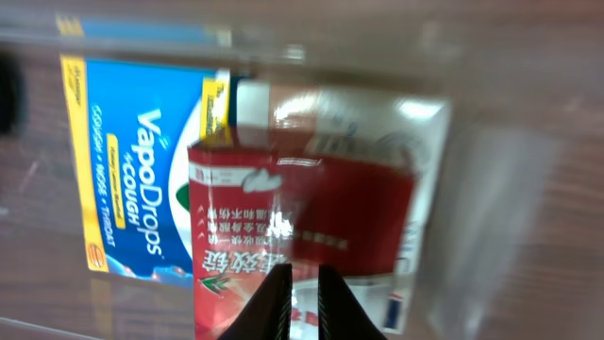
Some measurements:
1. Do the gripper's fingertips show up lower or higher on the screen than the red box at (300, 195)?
lower
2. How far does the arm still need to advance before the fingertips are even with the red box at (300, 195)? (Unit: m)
0.008m
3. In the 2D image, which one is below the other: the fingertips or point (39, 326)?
point (39, 326)
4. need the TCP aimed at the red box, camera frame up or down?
up
